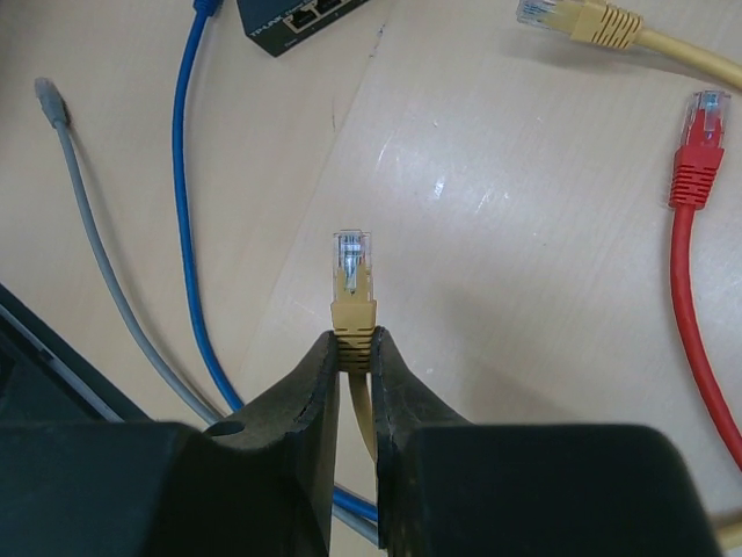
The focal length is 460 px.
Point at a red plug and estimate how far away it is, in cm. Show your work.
Location: (699, 156)
Edges: (685, 204), (717, 90)
Size in the image = √((717 − 685)² + (204 − 90)²) = 118 px
True size ≈ 4.5 cm
Depth = focal length × true size / size in the image = 460 × 4.5 / 118 = 17.5 cm
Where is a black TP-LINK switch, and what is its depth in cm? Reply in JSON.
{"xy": [276, 23], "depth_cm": 22.9}
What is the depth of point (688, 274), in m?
0.167
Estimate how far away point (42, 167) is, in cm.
33.2
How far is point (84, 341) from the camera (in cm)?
30.8
